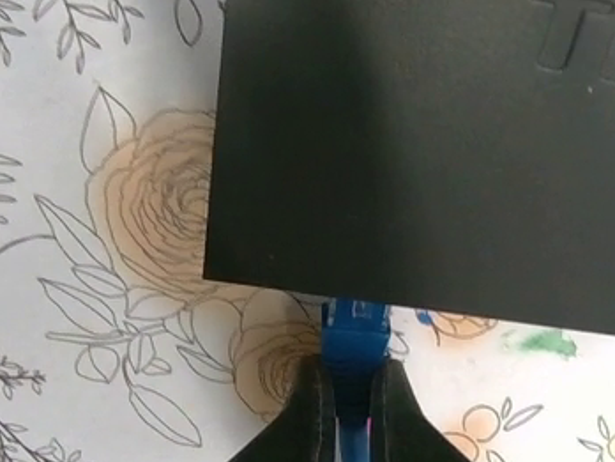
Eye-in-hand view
<question>How far is the spot at pixel (34, 137) from where the picture was taken, in meters? A rough figure will do. Digits only.</question>
<answer>0.14</answer>
<question>camera distance: the spot at pixel (287, 216) less than the spot at pixel (175, 360)?</question>
<answer>yes</answer>
<question>What depth would a depth sensor at the camera report for the spot at pixel (135, 77), in meters? A rough figure will do. Digits only.</question>
<answer>0.13</answer>
<question>How much is the distance from the spot at pixel (34, 137) to the spot at pixel (287, 216), in meters? A rough figure will do. Digits only.</question>
<answer>0.06</answer>
<question>the camera and the spot at pixel (308, 222) less than 0.055 metres apart?</question>
<answer>no</answer>
<question>The spot at pixel (248, 153): more than 0.2 metres from the lens or not?</question>
<answer>no</answer>
<question>I'd like the distance from the camera to the spot at pixel (410, 110). Answer in meters. A rough figure will do. Digits only.</question>
<answer>0.10</answer>
